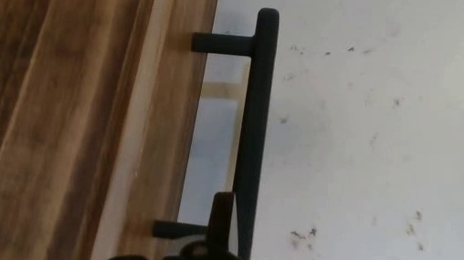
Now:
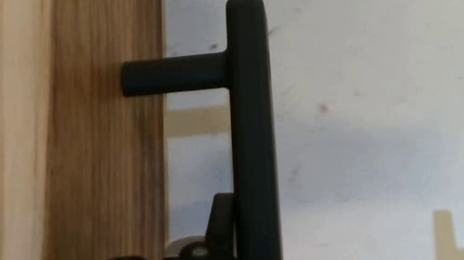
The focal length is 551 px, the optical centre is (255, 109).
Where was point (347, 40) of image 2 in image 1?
[418, 64]
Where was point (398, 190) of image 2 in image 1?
[440, 158]
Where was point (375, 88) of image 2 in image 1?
[433, 96]
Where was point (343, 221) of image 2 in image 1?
[402, 171]
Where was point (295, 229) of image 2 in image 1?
[369, 170]
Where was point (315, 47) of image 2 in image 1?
[396, 65]
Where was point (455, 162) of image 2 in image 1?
out of view
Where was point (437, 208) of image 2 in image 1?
[463, 172]
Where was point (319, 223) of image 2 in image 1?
[385, 169]
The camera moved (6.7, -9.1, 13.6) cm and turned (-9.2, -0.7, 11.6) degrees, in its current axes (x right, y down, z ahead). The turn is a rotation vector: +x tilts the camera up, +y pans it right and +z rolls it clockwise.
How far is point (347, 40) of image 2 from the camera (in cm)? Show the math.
In image 1: (418, 64)
Lens distortion: small
With the camera's turn undone = (418, 64) rotated by (9.2, 0.7, -11.6) degrees = (409, -61)
Shift in y = -61 − 40 = -101 px
Pixels from centre = -61 − 109 = -170 px
Depth = (focal length × move down − pixels from centre × move ahead) ÷ shift = (551 × (-9.1) − (-170) × 13.6) ÷ (-101) = (-5014.1 − (-2312)) ÷ (-101) = -2702.1 ÷ (-101) = 26.8 cm
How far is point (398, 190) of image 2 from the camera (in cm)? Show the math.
In image 1: (440, 158)
Lens distortion: small
With the camera's turn undone = (440, 158) rotated by (9.2, 0.7, -11.6) degrees = (445, 31)
Shift in y = 31 − 190 = -159 px
Pixels from centre = 31 − 109 = -78 px
Depth = (focal length × move down − pixels from centre × move ahead) ÷ shift = (551 × (-9.1) − (-78) × 13.6) ÷ (-159) = (-5014.1 − (-1060.8)) ÷ (-159) = -3953.3 ÷ (-159) = 24.9 cm
